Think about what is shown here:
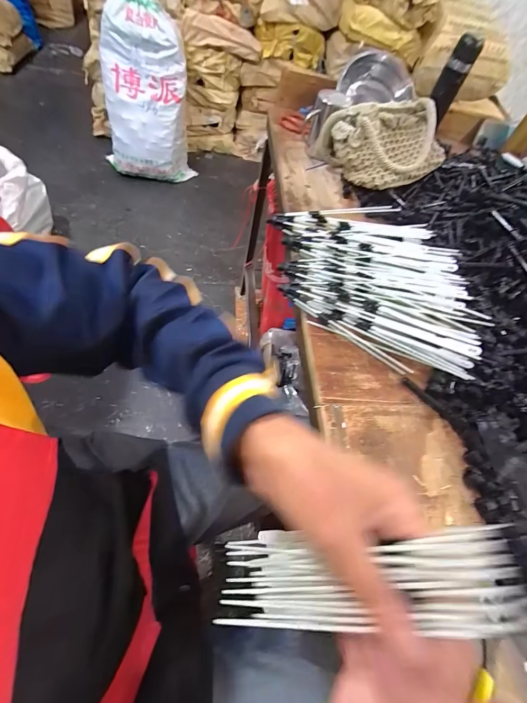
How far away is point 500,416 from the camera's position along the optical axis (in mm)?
407

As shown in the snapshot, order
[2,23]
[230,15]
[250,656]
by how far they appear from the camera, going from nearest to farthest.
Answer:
[250,656]
[230,15]
[2,23]

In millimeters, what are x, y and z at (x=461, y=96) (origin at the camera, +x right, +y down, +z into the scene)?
(946, -1216, 1493)

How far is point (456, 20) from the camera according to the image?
53.29 inches

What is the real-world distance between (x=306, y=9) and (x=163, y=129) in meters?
0.890

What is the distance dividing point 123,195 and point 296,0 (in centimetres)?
124.7

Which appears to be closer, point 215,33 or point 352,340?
point 352,340

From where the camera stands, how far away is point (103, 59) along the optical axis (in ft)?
4.671

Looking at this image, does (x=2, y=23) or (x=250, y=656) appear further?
(x=2, y=23)

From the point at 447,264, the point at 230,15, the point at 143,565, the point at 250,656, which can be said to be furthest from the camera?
the point at 230,15

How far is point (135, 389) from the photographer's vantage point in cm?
113.6

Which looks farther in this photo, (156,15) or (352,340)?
(156,15)

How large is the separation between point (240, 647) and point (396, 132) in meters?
0.950

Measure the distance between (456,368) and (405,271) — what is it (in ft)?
0.585

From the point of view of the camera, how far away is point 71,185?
5.462ft

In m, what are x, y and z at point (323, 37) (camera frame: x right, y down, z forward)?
(0.303, -1.584, 1.578)

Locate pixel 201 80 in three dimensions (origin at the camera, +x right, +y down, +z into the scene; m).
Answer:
(-0.323, -1.408, 1.628)

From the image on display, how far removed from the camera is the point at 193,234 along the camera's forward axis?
1689 mm

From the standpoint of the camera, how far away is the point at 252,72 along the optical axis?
162.5 cm

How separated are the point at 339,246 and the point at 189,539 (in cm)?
49.7

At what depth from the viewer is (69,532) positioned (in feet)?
0.987

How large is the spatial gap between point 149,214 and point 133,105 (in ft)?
1.619

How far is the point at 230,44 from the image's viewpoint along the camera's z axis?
5.129 ft
